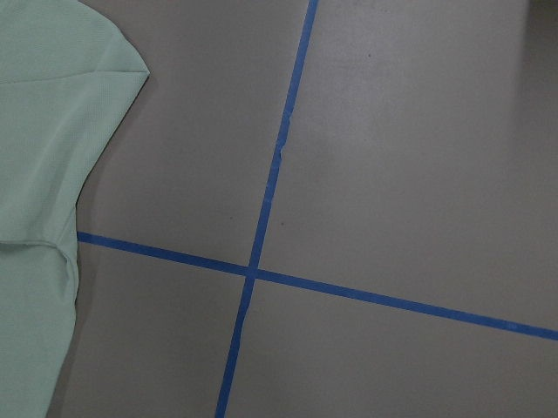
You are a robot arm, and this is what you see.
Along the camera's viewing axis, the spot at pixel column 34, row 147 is 42.6 centimetres out.
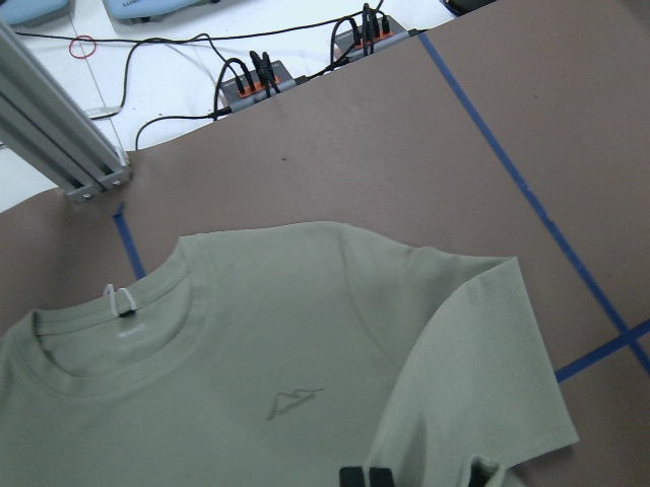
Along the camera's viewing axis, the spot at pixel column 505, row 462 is 40.6 centimetres out.
